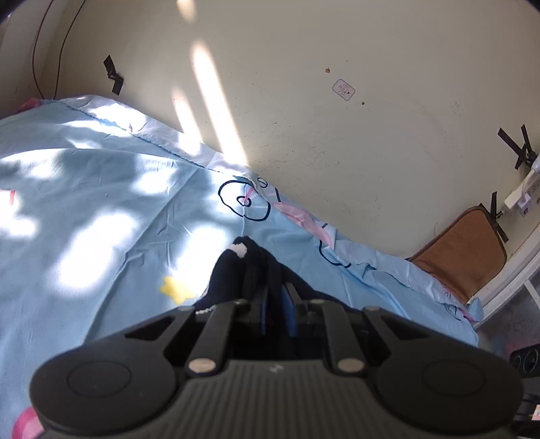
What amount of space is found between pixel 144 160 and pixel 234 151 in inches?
6.94

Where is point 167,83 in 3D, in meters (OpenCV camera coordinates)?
(-0.176, -0.240, 0.328)

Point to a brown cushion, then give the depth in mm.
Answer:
(462,250), 491 mm

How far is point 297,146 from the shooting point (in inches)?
15.60

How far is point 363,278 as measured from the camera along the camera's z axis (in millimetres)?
371

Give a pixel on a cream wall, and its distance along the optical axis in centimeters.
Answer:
[337, 134], 38.2 centimeters

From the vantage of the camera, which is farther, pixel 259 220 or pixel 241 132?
pixel 241 132

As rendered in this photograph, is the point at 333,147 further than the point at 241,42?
Yes

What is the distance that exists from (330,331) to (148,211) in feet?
0.69

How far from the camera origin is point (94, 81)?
11.91 inches

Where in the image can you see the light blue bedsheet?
(100, 210)

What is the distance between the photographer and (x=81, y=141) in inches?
8.64

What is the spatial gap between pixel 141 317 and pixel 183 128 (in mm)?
331

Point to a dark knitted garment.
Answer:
[246,267]

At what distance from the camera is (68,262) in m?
0.13

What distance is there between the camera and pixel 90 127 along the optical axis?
25.1 centimetres

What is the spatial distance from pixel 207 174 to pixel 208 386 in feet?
1.00

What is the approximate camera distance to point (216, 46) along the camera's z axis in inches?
11.73

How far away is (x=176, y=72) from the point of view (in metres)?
0.32

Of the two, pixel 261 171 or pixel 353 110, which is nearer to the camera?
pixel 353 110

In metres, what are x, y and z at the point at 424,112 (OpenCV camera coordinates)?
(0.256, -0.206, 0.345)
